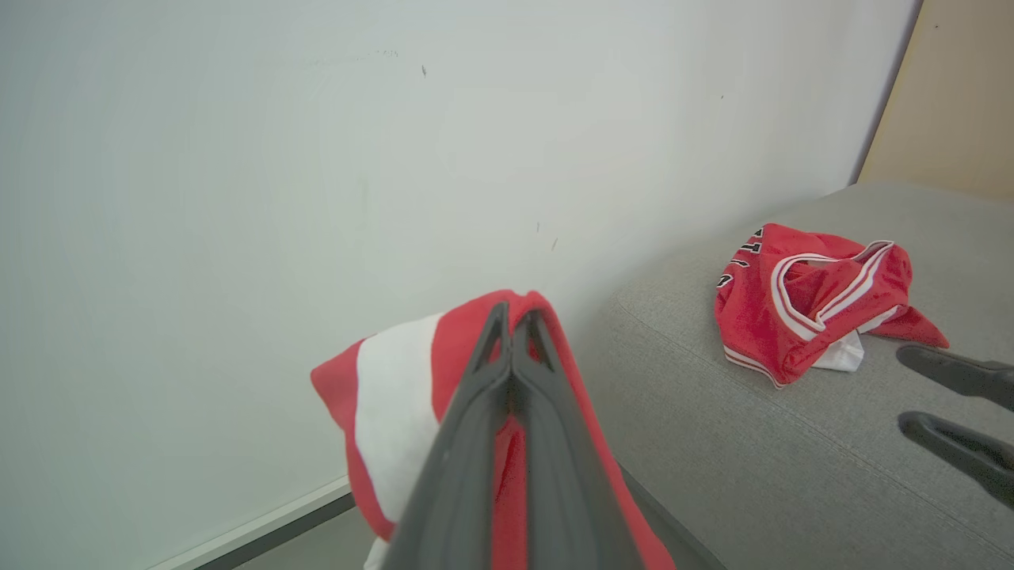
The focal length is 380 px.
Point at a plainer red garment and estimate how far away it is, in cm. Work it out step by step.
Pixel: (811, 287)
Edges: (717, 321), (911, 271)
Span in pixels = √((911 - 717)² + (321 - 271)²) = 200 px
Actual span ≈ 19.9 cm
Depth = focal length · actual span / span in pixels = 380 · 19.9 / 200 = 37.8 cm
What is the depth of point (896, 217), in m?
0.661
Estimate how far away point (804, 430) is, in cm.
34.2
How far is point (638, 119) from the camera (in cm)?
58.1
